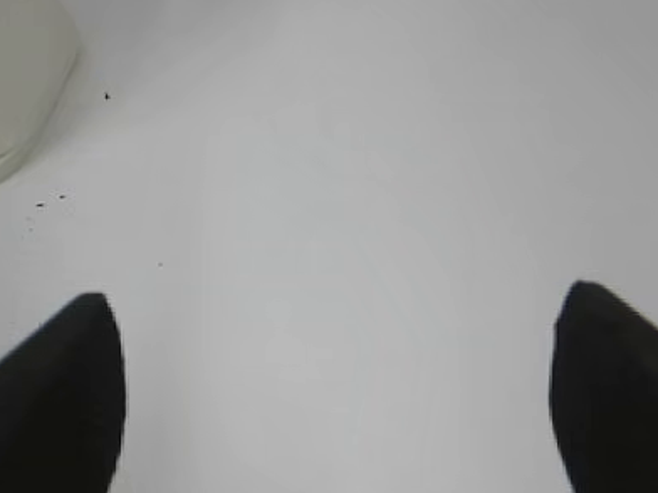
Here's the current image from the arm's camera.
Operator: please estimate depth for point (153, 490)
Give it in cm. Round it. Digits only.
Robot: 35
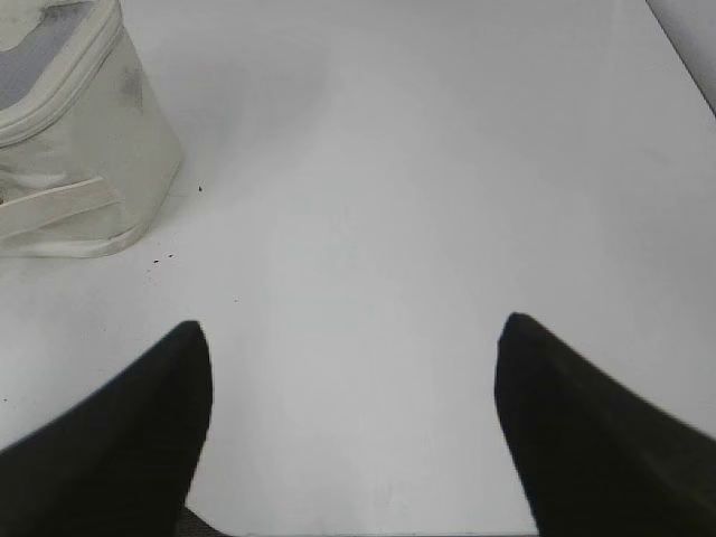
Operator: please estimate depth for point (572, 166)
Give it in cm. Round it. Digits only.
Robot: 48
